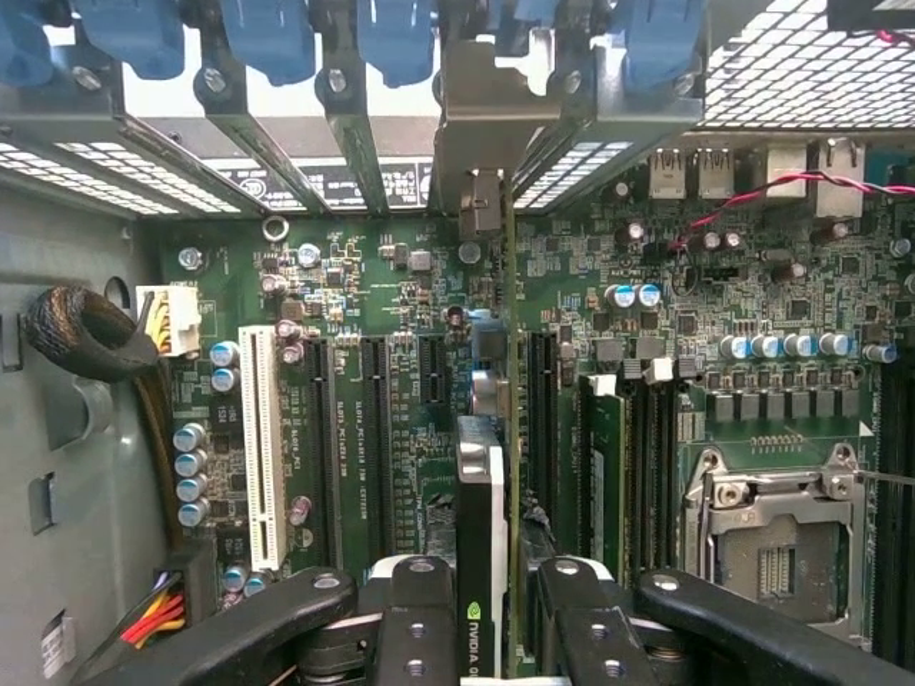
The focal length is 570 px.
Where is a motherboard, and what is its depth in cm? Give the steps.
Position in the image: (701, 378)
Edges: (174, 376), (880, 422)
Size in the image = √((880 - 174)² + (422 - 376)²) = 707 px
True size ≈ 27.5 cm
Depth = focal length · true size / size in the image = 570 · 27.5 / 707 = 22.2 cm
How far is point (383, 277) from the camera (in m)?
0.207
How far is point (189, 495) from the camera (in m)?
0.199
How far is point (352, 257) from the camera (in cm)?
20.5
